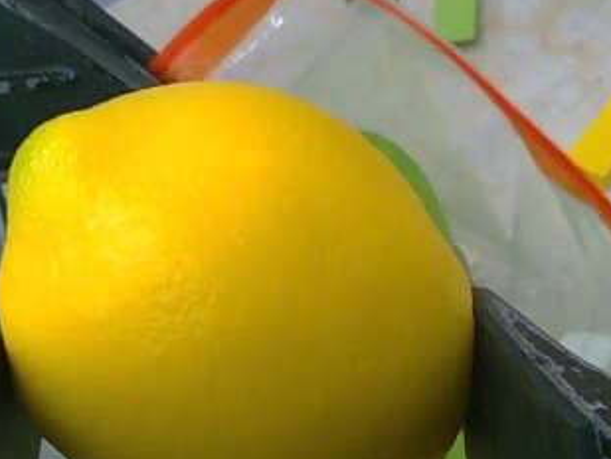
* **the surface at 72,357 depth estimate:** 10.3 centimetres
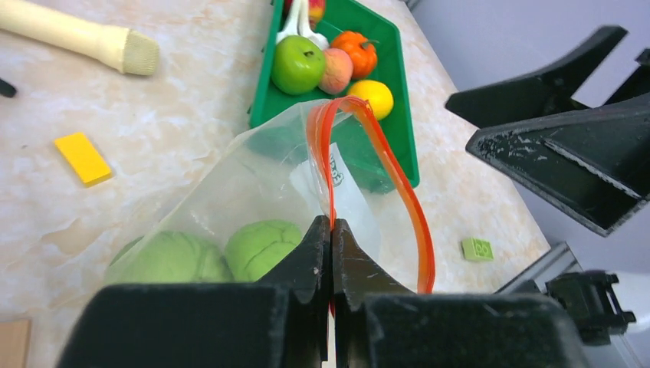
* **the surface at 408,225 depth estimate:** 50.4 centimetres
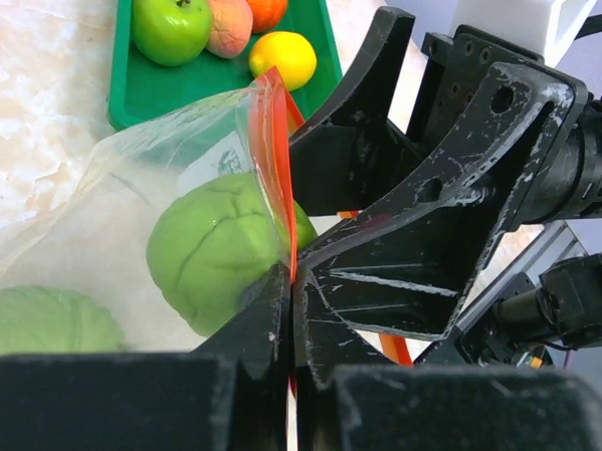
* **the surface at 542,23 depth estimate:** 14.7 centimetres
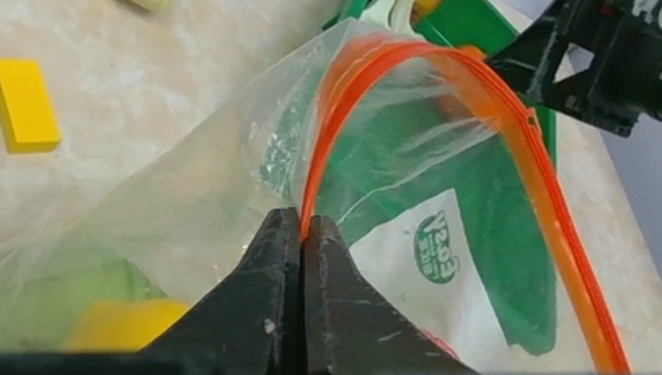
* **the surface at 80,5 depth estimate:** 42.7 centimetres
